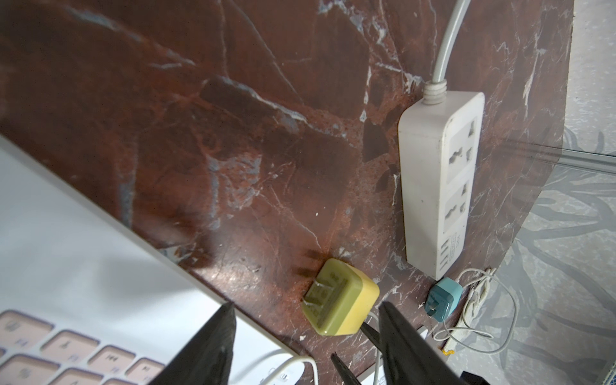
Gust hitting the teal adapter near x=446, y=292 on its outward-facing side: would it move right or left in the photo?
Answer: left
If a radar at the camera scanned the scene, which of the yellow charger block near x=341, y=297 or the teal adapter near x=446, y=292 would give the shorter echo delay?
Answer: the yellow charger block
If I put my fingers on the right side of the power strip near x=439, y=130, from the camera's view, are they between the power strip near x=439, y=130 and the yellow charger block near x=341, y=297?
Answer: no
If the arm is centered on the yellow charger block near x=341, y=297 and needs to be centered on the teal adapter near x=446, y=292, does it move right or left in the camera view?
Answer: right
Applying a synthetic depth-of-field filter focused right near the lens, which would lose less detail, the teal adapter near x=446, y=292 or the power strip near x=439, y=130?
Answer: the power strip
